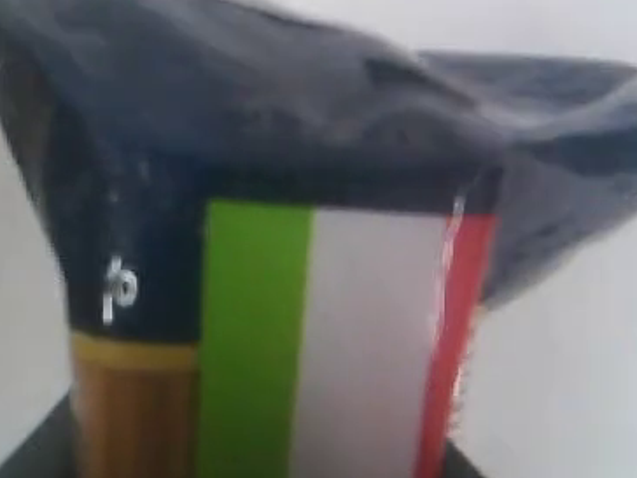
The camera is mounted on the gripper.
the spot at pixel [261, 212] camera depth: 7.8 cm
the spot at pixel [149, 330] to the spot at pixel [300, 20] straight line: 13.1 cm
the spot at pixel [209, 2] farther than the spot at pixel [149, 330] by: 11.7 cm
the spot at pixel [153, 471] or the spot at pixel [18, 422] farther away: The spot at pixel [18, 422]
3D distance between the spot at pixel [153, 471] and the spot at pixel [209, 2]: 13.8 cm
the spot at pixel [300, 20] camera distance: 19.5 cm
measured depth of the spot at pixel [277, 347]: 7.9 cm
